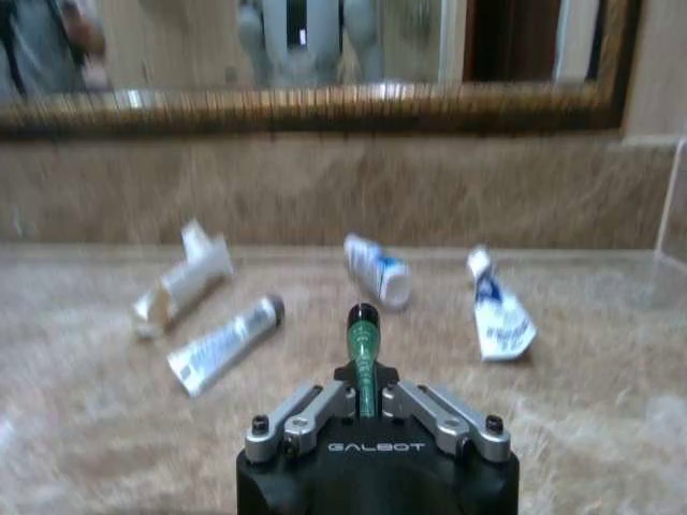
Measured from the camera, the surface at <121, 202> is 549 millimeters away.
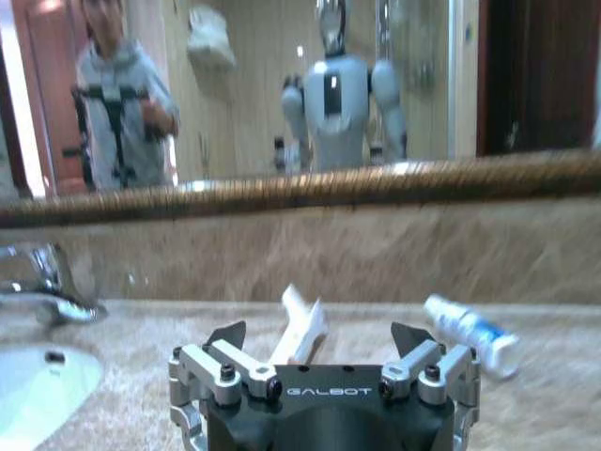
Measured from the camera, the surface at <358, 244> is 519 millimeters away.
